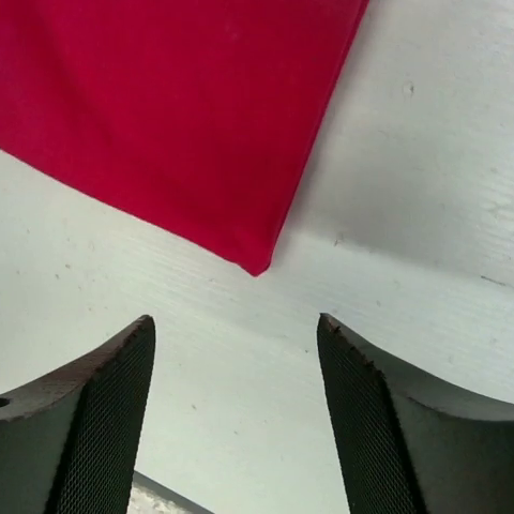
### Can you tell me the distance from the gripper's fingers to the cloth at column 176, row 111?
8.8 cm.

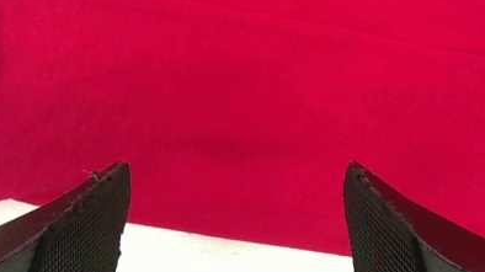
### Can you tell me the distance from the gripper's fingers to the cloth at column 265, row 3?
12.4 cm.

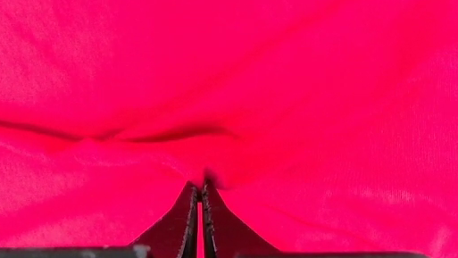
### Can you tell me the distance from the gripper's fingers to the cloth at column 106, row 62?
7.0 cm.

